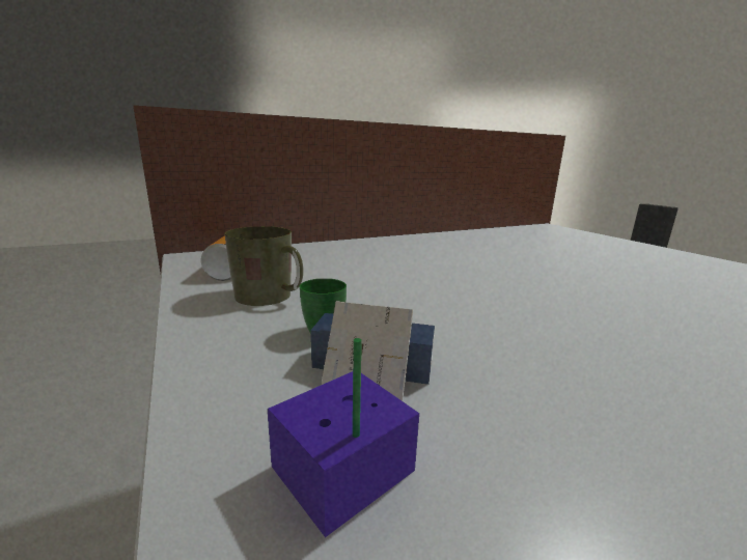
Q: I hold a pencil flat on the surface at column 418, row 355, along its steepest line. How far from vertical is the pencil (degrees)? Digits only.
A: 0
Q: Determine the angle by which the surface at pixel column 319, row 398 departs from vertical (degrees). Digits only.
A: 90
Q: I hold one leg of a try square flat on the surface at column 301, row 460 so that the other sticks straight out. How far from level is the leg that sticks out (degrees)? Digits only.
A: 0
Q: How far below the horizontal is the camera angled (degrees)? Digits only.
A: 19
